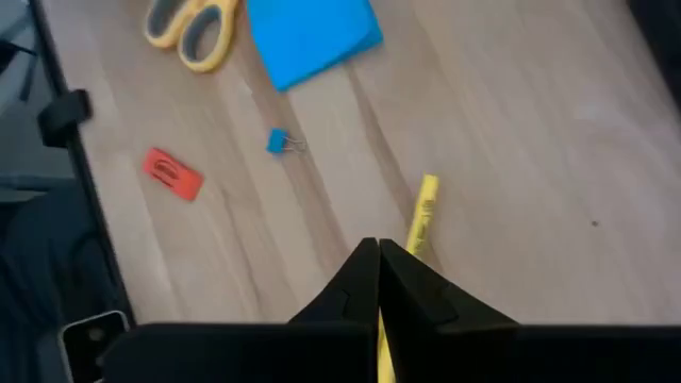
Find the distance between the spot at column 167, row 211 and the camera. Answer in inches. Digits only. 10.2
depth check: the spot at column 118, row 245 vs the spot at column 394, row 48, which is farther spot at column 118, row 245
the depth at the spot at column 424, row 76 (inches)? Digits only. 7.9
Range to the spot at column 199, row 62 (inches)? Digits only. 9.7
Give me the depth of the spot at column 436, row 119. Answer in inches. Digits only. 7.8
depth of the spot at column 22, row 175
Answer in inches. Digits only. 12.4
Quick check: how far is the spot at column 436, row 119 from the spot at column 118, row 245 (inches)? Digits only. 10.2
